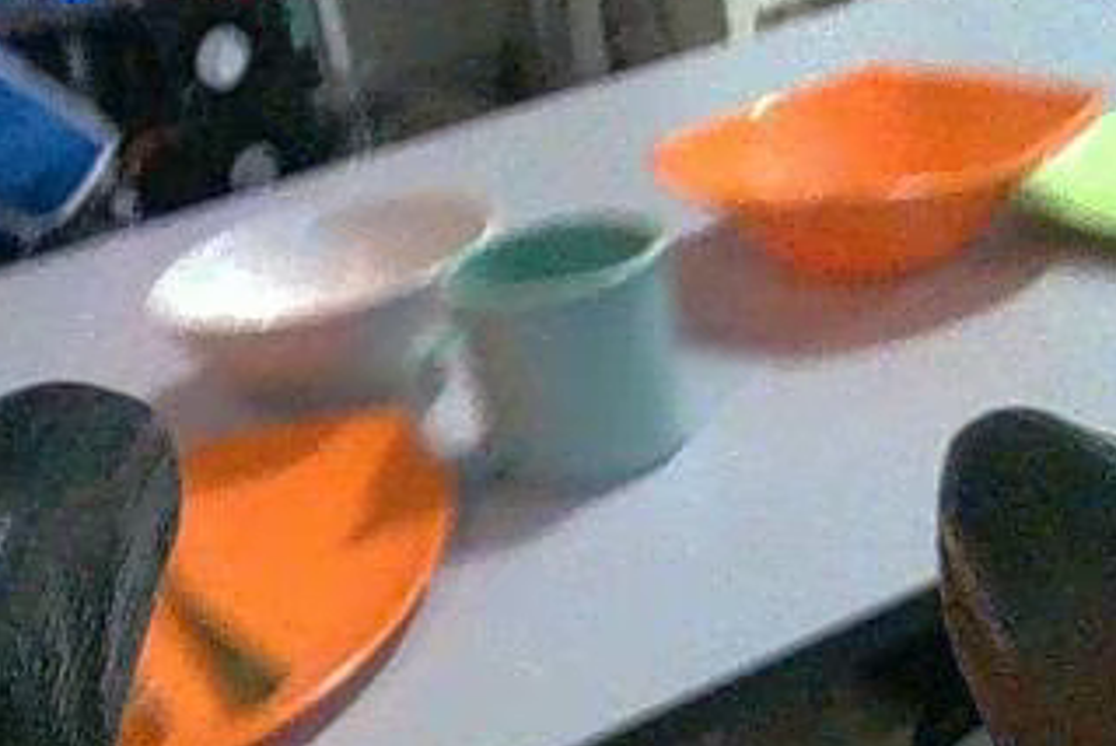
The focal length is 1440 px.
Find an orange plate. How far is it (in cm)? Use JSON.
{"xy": [774, 166], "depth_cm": 72.1}
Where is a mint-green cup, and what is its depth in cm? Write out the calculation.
Pixel: (564, 320)
Edge pixels: (469, 363), (671, 341)
Apparent size = sqrt((671 - 469)**2 + (363 - 341)**2) = 203 px
Actual size ~ 7.1 cm
Depth = focal length * actual size / apparent size = 1440 * 7.1 / 203 = 50.4 cm
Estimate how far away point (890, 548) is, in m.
0.432
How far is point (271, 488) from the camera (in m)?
0.543
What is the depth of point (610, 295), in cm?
48.2
